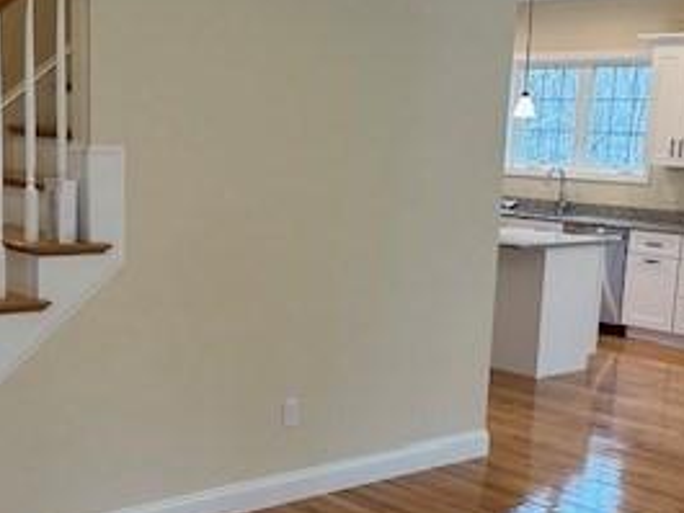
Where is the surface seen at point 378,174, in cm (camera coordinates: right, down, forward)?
(14, -33, 446)

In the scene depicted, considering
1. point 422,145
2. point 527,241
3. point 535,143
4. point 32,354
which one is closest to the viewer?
point 32,354

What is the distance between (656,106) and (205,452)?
565cm

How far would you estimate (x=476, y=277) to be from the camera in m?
4.95

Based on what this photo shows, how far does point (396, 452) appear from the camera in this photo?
4693 millimetres

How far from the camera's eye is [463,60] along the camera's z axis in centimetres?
472

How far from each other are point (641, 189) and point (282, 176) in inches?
214

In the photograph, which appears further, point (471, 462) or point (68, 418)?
point (471, 462)

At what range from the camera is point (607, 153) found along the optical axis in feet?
30.1

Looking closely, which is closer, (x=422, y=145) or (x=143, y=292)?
(x=143, y=292)

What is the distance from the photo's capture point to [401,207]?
4.57 m

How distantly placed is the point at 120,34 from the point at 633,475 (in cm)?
292

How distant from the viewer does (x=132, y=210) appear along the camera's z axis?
12.1 feet

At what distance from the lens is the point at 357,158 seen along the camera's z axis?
14.3 feet

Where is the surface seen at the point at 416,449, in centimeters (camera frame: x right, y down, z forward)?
(33, 85, 477)

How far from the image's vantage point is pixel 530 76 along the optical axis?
9.80 metres

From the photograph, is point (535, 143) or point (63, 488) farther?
point (535, 143)

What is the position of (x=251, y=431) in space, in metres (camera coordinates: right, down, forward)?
(-0.35, 0.67, 4.15)

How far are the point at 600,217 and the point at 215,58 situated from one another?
18.8ft

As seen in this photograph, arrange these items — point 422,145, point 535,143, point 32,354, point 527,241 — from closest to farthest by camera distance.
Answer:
1. point 32,354
2. point 422,145
3. point 527,241
4. point 535,143

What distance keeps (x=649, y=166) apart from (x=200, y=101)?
5.73 meters

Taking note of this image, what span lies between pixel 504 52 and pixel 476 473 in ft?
6.06

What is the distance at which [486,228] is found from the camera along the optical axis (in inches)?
195
